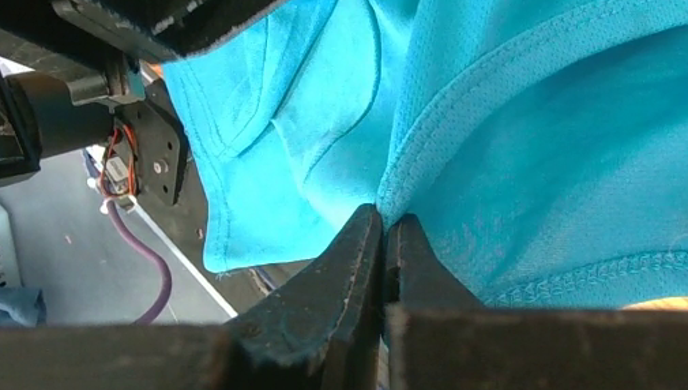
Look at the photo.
How far off is the spot at (14,137) from whoever took this picture?
[a] 194 mm [b] 394 mm
[b] 394 mm
Determine the distance from the spot at (14,137) to the spot at (198,194).
[a] 252 mm [b] 537 mm [c] 118 mm [d] 55 mm
[c] 118 mm
What's farther from the viewpoint: the spot at (271,243) or the spot at (499,172)?
[a] the spot at (271,243) [b] the spot at (499,172)
[a] the spot at (271,243)
Tell me the distance between the camera and the spot at (198,194).
[a] 429 mm [b] 655 mm
[a] 429 mm
How far off is the spot at (262,325) from whoever took this picture?
[a] 79 mm [b] 144 mm [c] 44 mm [d] 24 mm
[a] 79 mm
